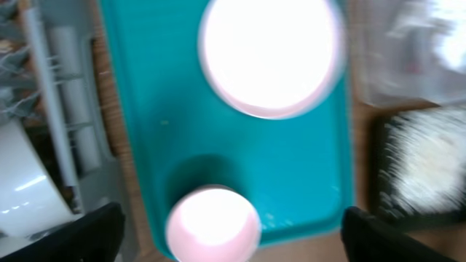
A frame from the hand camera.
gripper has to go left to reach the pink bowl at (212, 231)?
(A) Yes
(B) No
A
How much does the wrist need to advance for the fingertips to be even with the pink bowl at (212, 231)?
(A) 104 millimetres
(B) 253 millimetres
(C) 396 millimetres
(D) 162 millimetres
D
